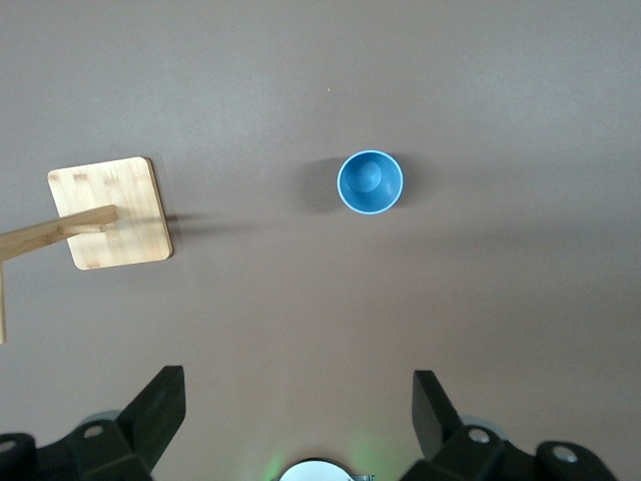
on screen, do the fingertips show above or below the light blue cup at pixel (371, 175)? The fingertips appear below the light blue cup at pixel (371, 175) in the image.
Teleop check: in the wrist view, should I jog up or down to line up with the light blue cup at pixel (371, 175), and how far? Nudge it 127 mm up.
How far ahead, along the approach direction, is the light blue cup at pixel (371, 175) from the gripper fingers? Approximately 419 mm.
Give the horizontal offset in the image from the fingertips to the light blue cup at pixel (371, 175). Probably 79 mm to the right.
